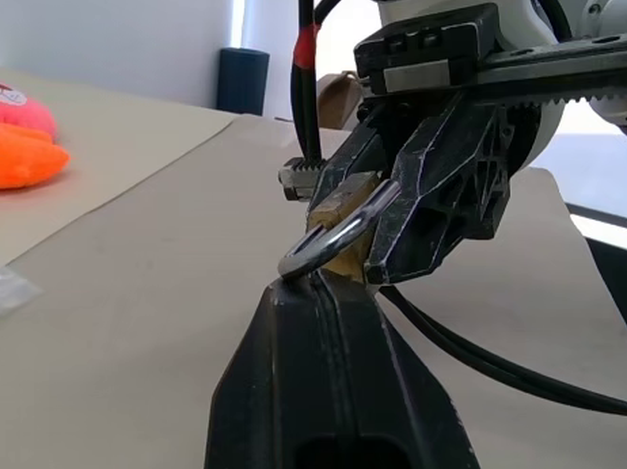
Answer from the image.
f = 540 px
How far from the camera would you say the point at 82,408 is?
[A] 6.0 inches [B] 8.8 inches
[B] 8.8 inches
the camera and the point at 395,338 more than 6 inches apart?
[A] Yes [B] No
[B] No
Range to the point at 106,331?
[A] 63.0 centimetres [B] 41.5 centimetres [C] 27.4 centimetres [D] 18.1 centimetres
[C] 27.4 centimetres
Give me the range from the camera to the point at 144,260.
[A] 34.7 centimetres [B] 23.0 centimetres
[A] 34.7 centimetres
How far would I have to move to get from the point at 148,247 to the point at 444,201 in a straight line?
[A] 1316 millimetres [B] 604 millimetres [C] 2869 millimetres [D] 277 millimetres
[D] 277 millimetres
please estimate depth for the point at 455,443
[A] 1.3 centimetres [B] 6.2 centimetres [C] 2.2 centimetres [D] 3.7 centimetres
[B] 6.2 centimetres
